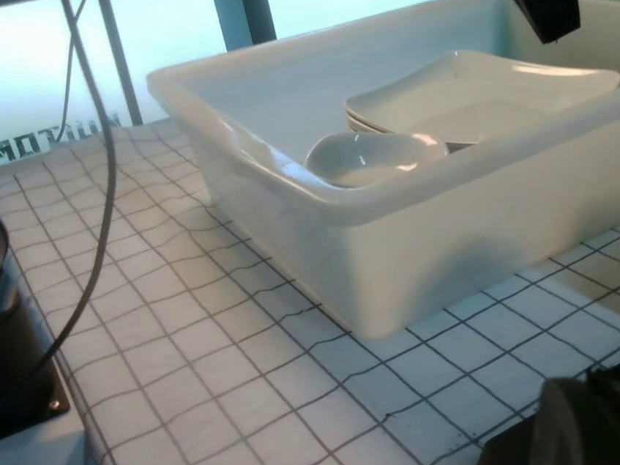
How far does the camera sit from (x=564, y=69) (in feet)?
2.454

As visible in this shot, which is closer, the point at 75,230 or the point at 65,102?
the point at 75,230

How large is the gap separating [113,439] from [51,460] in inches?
1.78

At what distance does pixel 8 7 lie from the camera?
920mm

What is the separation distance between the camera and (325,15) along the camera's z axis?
110.5 centimetres

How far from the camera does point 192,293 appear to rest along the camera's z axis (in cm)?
61.2

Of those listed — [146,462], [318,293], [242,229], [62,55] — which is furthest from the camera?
[62,55]

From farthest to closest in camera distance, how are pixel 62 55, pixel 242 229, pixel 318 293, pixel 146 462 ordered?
pixel 62 55, pixel 242 229, pixel 318 293, pixel 146 462

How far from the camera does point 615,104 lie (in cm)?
50.6

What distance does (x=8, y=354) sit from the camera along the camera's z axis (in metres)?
0.438

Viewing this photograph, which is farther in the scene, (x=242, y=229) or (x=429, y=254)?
(x=242, y=229)

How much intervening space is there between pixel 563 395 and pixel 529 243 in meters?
0.484

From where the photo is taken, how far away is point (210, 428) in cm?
46.7

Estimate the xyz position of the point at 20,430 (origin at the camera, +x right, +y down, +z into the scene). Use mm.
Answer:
(-195, 134, 457)

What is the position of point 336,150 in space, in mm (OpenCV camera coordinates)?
(25, -76, 618)

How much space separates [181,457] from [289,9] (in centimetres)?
81.0

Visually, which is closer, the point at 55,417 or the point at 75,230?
the point at 55,417

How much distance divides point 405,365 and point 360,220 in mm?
130

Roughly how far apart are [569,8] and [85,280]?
485 mm

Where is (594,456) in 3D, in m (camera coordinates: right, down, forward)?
(0.037, 0.030, 0.085)

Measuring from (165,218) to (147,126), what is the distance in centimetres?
30.3

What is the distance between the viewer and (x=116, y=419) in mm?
484

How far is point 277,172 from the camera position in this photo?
0.471 m
